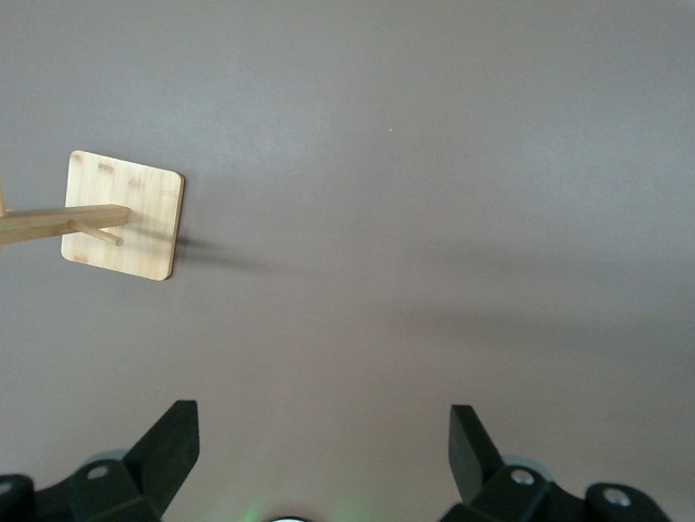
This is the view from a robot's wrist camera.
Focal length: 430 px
As far as I can tell, point (x=434, y=351) is 25 inches from the camera.
A string stretched from point (x=604, y=217) to point (x=648, y=371) would measure 10 inches.
The estimated depth of point (x=129, y=162) from the camera is 24 inches.
The straight-line distance between point (x=434, y=351) and point (x=116, y=174) is 21 inches.
Point (x=129, y=162) and point (x=238, y=263) are 8 inches apart.
The camera is separated from point (x=519, y=162) by 23 inches.
